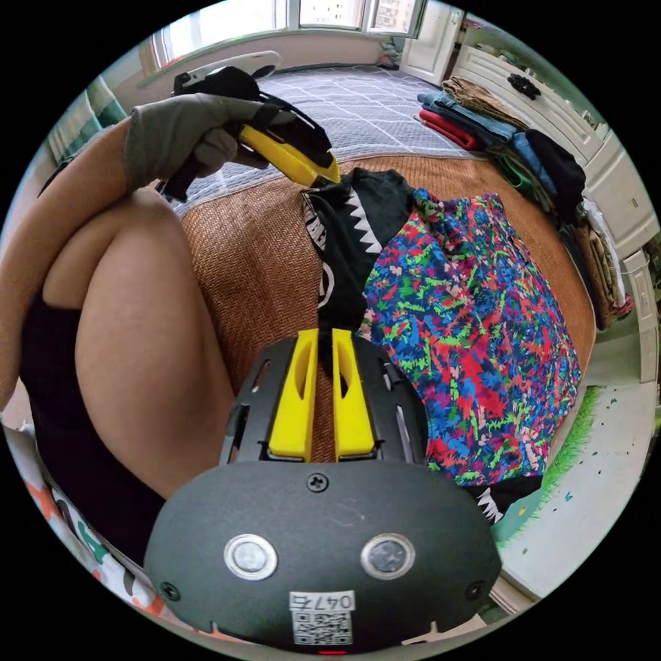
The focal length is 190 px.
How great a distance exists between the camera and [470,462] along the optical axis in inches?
7.74

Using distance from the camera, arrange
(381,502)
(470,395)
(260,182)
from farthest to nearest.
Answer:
(260,182) > (470,395) > (381,502)

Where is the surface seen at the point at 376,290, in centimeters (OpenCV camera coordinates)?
(5.8, -6.0, 25.0)

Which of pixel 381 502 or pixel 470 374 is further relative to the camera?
pixel 470 374

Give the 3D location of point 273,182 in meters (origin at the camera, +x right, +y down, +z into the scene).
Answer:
(-0.126, -0.326, 0.329)

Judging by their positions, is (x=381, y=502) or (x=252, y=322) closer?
(x=381, y=502)

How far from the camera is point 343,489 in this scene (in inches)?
1.72

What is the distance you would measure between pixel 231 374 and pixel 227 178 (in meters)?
0.446

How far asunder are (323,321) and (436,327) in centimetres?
15.0

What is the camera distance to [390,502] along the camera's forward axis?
4.0 centimetres

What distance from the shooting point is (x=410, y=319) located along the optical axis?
9.31 inches

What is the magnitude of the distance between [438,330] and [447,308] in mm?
36

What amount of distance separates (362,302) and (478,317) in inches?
6.70

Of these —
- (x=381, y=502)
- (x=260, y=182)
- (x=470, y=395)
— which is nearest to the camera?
(x=381, y=502)

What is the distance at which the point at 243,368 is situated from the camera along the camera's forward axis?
0.866ft

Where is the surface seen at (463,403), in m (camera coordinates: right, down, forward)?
(0.174, 0.090, 0.214)

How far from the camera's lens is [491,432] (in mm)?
203

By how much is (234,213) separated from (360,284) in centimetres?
29.1

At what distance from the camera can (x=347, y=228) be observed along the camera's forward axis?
0.265 m

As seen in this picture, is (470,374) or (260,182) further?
(260,182)

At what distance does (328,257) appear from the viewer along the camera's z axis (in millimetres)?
256

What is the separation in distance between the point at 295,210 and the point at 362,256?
171 millimetres

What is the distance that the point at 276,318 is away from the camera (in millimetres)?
274
